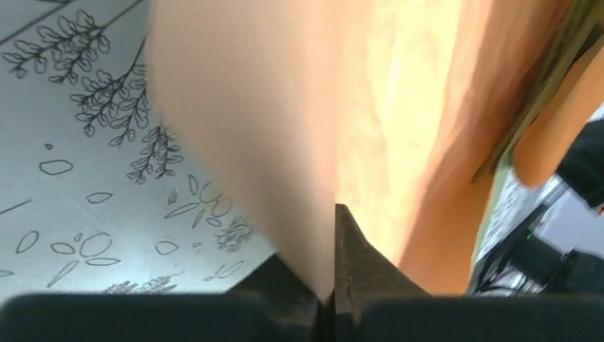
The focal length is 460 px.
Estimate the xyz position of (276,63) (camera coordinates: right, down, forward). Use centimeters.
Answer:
(-0.8, -3.2, 13.7)

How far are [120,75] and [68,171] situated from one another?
0.026 meters

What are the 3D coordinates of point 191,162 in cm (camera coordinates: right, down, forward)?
(-3.2, -0.3, 13.6)

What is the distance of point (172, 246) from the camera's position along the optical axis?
0.150m

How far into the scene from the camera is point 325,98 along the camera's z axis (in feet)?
0.529

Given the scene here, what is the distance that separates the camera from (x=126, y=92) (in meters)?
0.109

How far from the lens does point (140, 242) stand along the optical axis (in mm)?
139

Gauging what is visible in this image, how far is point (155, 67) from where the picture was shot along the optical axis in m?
0.111

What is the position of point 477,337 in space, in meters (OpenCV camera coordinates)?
(0.012, 0.012, 0.032)

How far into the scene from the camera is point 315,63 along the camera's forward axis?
14.8 centimetres

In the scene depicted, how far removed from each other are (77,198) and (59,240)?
12mm

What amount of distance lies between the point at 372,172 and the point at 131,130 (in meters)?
0.121

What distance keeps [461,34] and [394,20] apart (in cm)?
5.3

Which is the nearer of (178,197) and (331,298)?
(331,298)

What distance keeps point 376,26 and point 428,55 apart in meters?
0.043

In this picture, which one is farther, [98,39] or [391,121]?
[391,121]

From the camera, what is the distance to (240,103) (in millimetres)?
135

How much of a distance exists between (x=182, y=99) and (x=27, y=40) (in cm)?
3.8

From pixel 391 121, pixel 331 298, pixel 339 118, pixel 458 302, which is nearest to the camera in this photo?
pixel 458 302

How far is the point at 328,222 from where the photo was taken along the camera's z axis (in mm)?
122

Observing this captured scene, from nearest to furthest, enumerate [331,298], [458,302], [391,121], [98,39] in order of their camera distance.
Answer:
[458,302]
[331,298]
[98,39]
[391,121]

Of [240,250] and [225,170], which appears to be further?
[240,250]

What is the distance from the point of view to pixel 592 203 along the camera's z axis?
37.3 cm
